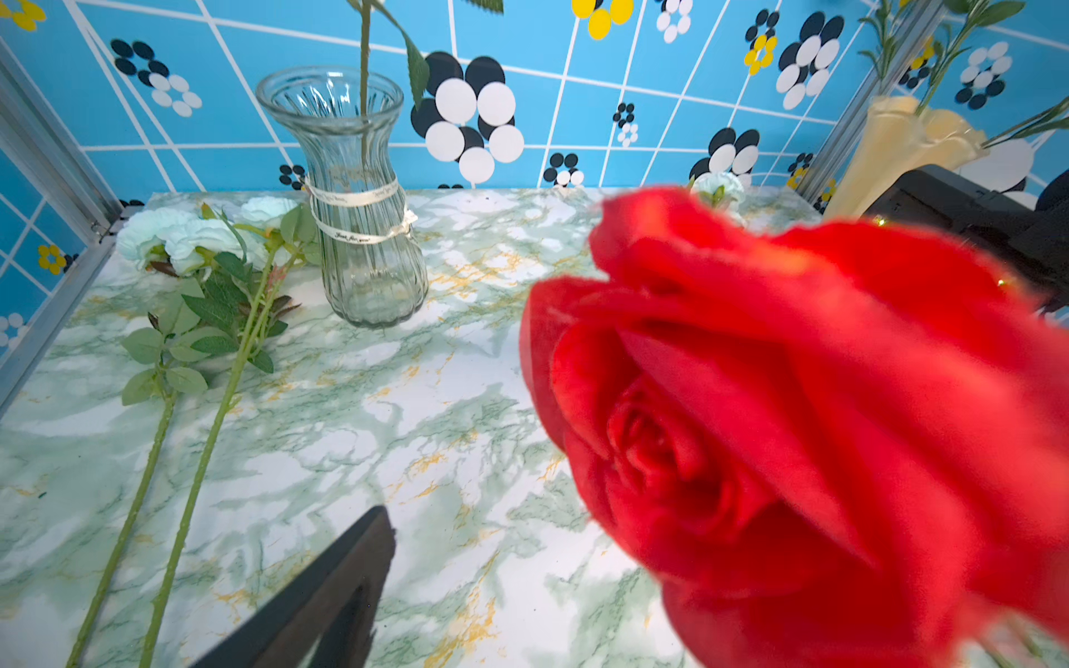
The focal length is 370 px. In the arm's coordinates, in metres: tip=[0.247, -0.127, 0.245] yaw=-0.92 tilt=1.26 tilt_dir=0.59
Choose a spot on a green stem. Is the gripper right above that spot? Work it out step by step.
Green stem: pixel (168, 397)
Where the gripper would land: (493, 642)
Error right in the image ≈ -0.292 m
Error up in the image ≈ 0.147 m
Image right, in the arm's axes = (cos(yaw), sin(yaw)) = (cos(-0.92), sin(-0.92)) = (0.606, -0.796)
Image up, in the arm's axes = (-sin(yaw), cos(yaw)) = (0.796, 0.606)
Move = error right × image right + error up × image up = -0.292 × (0.606, -0.796) + 0.147 × (0.796, 0.606) = (-0.060, 0.322) m
Target = tip + move = (0.247, -0.127) + (-0.060, 0.322) = (0.187, 0.195) m
Length of the move = √((-0.060)² + 0.322²) = 0.328 m
Lined up (within 0.02 m)? 0.328 ≥ 0.02, so no
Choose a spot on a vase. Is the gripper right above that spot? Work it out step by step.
Vase: pixel (373, 258)
Where the gripper would land: (493, 642)
Error right in the image ≈ -0.148 m
Error up in the image ≈ 0.257 m
Image right, in the arm's axes = (cos(yaw), sin(yaw)) = (cos(-0.92), sin(-0.92)) = (0.606, -0.796)
Image up, in the arm's axes = (-sin(yaw), cos(yaw)) = (0.796, 0.606)
Move = error right × image right + error up × image up = -0.148 × (0.606, -0.796) + 0.257 × (0.796, 0.606) = (0.115, 0.274) m
Target = tip + move = (0.247, -0.127) + (0.115, 0.274) = (0.362, 0.147) m
Length of the move = √(0.115² + 0.274²) = 0.297 m
Lined up (within 0.02 m)? 0.297 ≥ 0.02, so no
